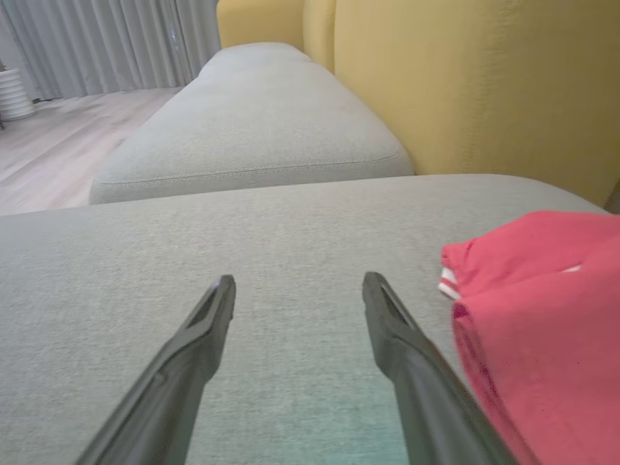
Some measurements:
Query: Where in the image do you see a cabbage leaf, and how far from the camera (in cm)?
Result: I don't see the cabbage leaf anywhere in the frame.
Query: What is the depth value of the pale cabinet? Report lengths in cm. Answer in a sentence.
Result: The camera can't see the pale cabinet from here.
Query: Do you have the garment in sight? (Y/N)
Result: Y
